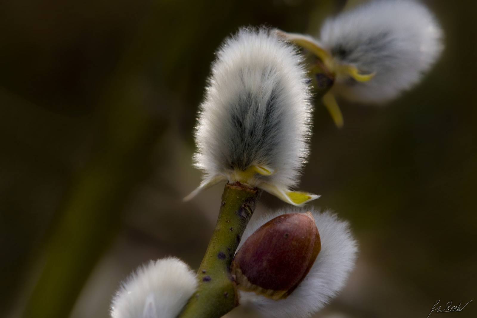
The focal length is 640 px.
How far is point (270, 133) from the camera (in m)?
0.072
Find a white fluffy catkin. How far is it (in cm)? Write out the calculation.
Pixel: (255, 115)
Endpoints: (251, 185), (261, 27)
Size in pixels = √((261 − 251)² + (185 − 27)²) = 158 px
True size ≈ 1.8 cm
Depth = focal length × true size ÷ size in pixels = 640 × 1.8 ÷ 158 = 7.3 cm
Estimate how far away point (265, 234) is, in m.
0.068
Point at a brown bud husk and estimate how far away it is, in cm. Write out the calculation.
Pixel: (278, 256)
Endpoints: (240, 289), (314, 220)
Size in pixels = √((314 − 240)² + (289 − 220)²) = 101 px
True size ≈ 1.1 cm
Depth = focal length × true size ÷ size in pixels = 640 × 1.1 ÷ 101 = 7.0 cm
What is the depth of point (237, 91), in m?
0.071
